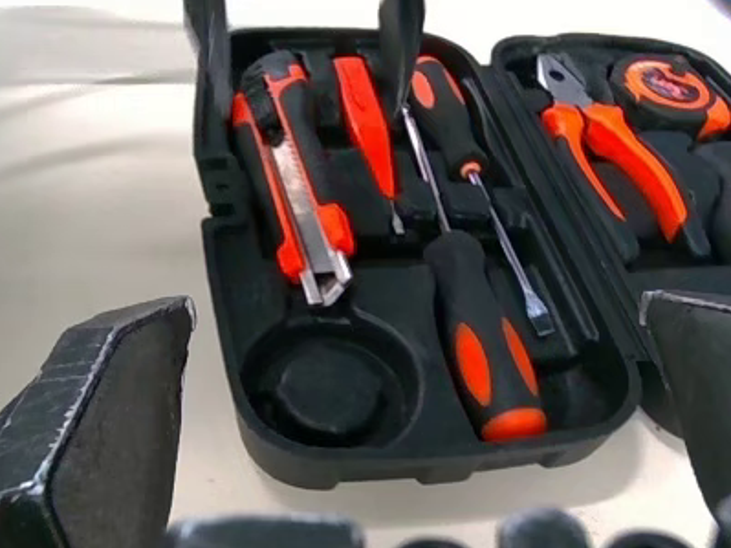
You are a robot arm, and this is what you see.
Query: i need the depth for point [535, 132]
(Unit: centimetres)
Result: 32 cm
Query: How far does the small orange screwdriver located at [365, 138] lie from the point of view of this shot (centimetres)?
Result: 30 cm
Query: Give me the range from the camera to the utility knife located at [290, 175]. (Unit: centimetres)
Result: 27 cm
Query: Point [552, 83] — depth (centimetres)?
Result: 35 cm
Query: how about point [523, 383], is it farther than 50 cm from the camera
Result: no
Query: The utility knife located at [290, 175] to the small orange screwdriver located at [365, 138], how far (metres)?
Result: 0.04 m
